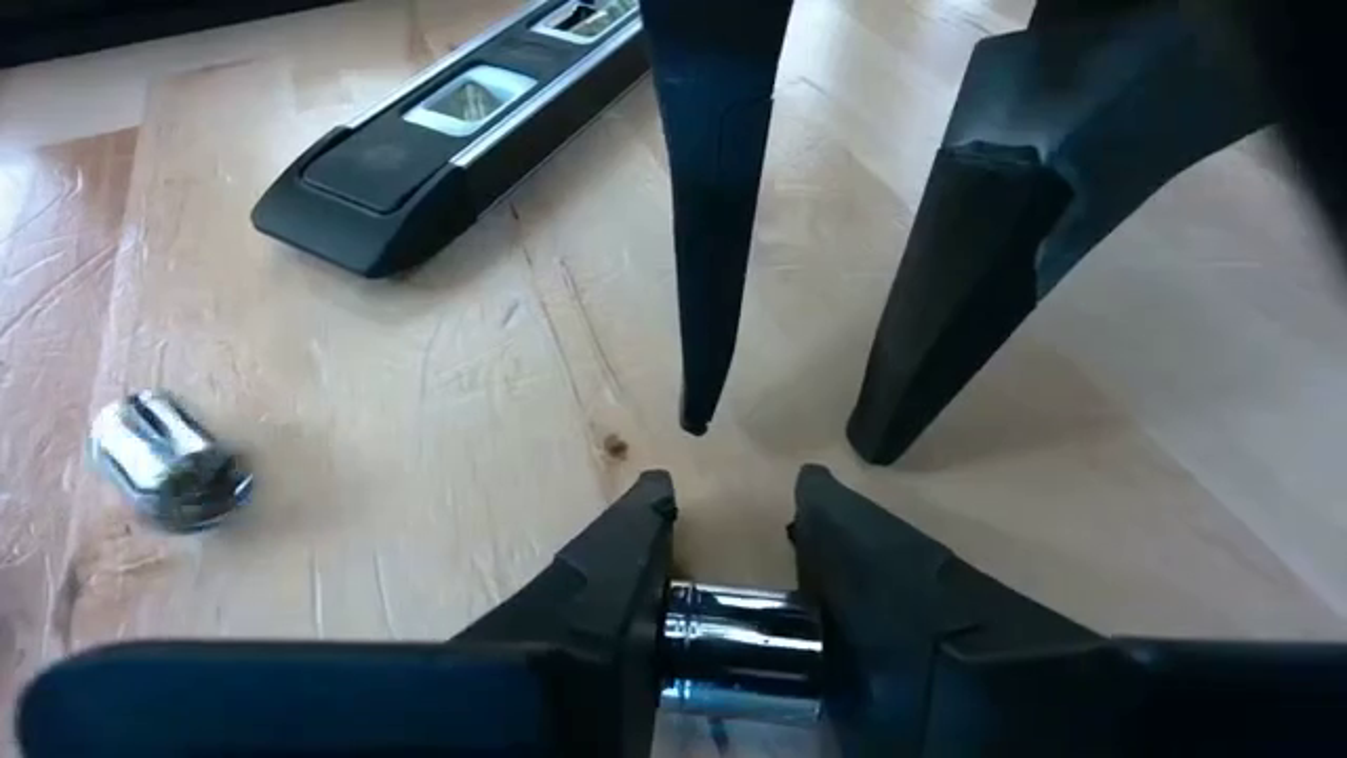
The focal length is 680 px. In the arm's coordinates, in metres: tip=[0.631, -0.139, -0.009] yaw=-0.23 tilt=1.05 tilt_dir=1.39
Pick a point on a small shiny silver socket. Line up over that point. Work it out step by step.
Small shiny silver socket: pixel (735, 628)
Where the gripper would land: (741, 513)
Gap right in the image ~ -0.002 m
Gap up in the image ~ -0.024 m
Image right, in the arm's axes = (cos(yaw), sin(yaw)) = (cos(-0.23), sin(-0.23)) = (0.974, -0.228)
Image up, in the arm's axes = (-sin(yaw), cos(yaw)) = (0.228, 0.974)
Move = gap right * image right + gap up * image up = -0.002 * (0.974, -0.228) + (-0.024) * (0.228, 0.974) = (-0.007, -0.023) m
Target = tip + move = (0.631, -0.139) + (-0.007, -0.023) = (0.624, -0.162) m
Distance to move = sqrt((-0.007)**2 + (-0.023)**2) = 0.024 m
Lined up to begin with (within 0.02 m)? 0.024 >= 0.02, so no
